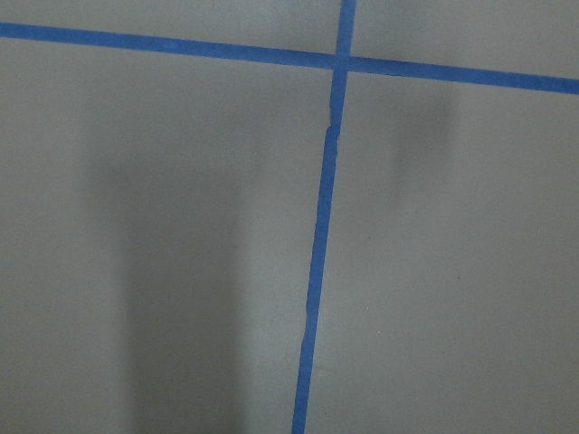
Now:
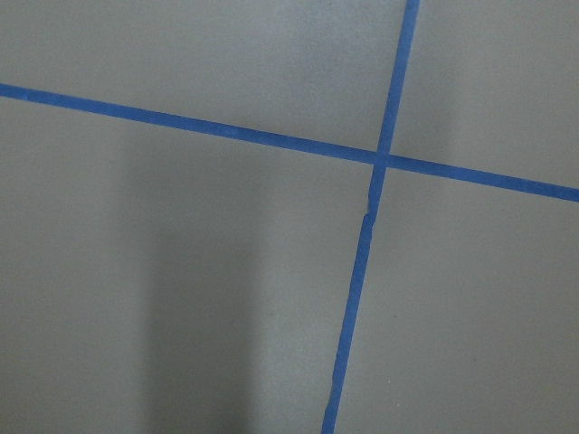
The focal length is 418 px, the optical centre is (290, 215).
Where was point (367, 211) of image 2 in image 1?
[330, 123]
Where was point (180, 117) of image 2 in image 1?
[111, 34]
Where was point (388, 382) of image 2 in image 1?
[367, 309]
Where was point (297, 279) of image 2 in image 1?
[259, 206]
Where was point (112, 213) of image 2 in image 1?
[49, 150]
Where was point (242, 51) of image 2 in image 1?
out of view
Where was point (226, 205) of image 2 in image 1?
[173, 130]
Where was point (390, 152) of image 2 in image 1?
[350, 53]
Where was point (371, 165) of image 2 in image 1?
[330, 71]
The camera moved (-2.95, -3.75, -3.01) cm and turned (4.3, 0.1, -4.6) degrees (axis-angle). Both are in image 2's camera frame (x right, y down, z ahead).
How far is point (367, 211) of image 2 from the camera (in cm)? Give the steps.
Same point in image 1: (330, 123)
Lens distortion: small
Without the rotation = (330, 123) rotated by (-4.3, -0.1, 4.6) degrees = (335, 159)
Disparity in y = 159 − 211 = -52 px
Pixels from centre = 159 − 215 = -56 px
Depth = (focal length × move down − pixels from centre × move ahead) / disparity = (418 × (-3.75) − (-56) × (-3.01)) / (-52) = (-1567.5 − 168.56) / (-52) = -1736.06 / (-52) = 33.4 cm
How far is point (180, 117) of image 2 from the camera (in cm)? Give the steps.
Same point in image 1: (111, 34)
Lens distortion: small
Without the rotation = (111, 34) rotated by (-4.3, -0.1, 4.6) degrees = (129, 57)
Disparity in y = 57 − 117 = -60 px
Pixels from centre = 57 − 215 = -158 px
Depth = (focal length × move down − pixels from centre × move ahead) / disparity = (418 × (-3.75) − (-158) × (-3.01)) / (-60) = (-1567.5 − 475.58) / (-60) = -2043.08 / (-60) = 34.1 cm
